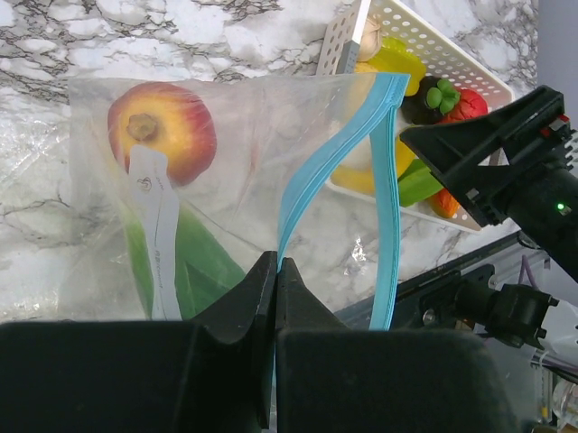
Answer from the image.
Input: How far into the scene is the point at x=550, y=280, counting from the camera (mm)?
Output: Roughly 771 mm
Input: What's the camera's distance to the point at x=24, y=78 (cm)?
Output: Roughly 28.1 cm
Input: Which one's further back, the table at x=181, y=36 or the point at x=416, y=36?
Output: The point at x=416, y=36
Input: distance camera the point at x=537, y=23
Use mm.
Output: Roughly 650 mm
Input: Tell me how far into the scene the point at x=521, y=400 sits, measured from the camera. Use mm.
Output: Roughly 780 mm
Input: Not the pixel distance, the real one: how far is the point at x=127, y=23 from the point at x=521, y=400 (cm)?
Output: Roughly 99.3 cm
